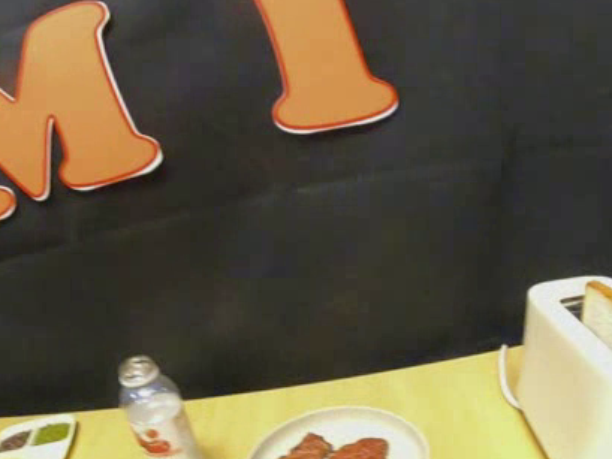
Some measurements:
**Question:** What is the depth value of the point at 235,97? Answer in a sentence.
**Answer:** From where the picture was taken, the point at 235,97 is about 62.3 cm away.

**Question:** Not the pixel distance, the real one: how far is the point at 536,24 from the point at 383,377? Answer in a sentence.
**Answer:** A string stretched from the point at 536,24 to the point at 383,377 would measure 63.3 cm.

**Question:** which of the point at 291,325 and the point at 367,444 does the camera see from farther away
Answer in a sentence.
**Answer:** Looking at the point at 291,325 and the point at 367,444, the one further back is the point at 291,325.

**Question:** Camera distance of the point at 162,233? Answer in a sentence.
**Answer:** The distance from the camera to the point at 162,233 comes out to 66.7 cm.

